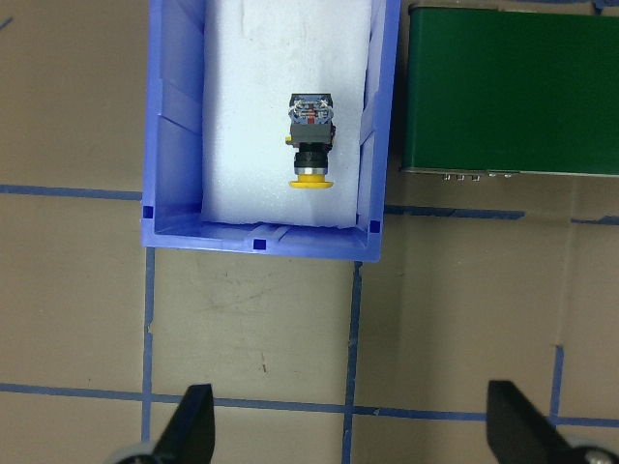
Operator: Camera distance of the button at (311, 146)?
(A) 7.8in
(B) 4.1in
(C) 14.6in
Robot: C
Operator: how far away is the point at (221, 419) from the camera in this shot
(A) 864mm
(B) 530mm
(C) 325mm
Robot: B
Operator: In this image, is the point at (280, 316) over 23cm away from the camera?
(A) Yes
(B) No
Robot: A
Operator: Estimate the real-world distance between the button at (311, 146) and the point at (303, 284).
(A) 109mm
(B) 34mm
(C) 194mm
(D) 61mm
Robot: C
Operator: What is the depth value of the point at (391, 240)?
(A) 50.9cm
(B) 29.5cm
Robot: A
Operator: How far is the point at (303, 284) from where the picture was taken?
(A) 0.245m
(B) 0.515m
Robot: B
